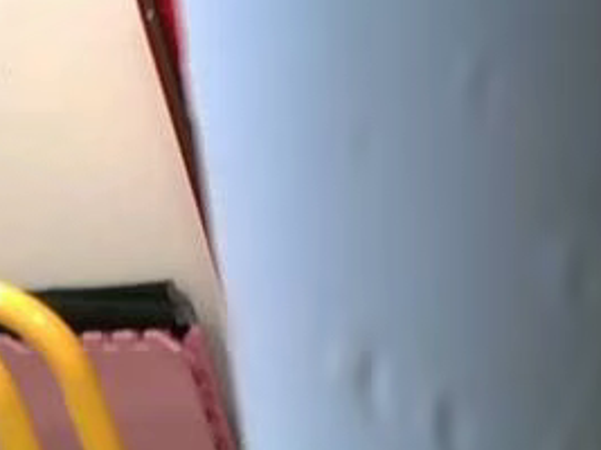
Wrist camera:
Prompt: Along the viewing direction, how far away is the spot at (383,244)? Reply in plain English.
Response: 5.1 centimeters or so.

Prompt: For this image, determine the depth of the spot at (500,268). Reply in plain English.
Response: Depth: 4.8 centimeters.

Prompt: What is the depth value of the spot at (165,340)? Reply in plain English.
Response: Looks like 109.4 centimeters.

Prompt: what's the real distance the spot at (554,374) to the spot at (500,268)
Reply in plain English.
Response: Best guess: 0.7 centimeters.

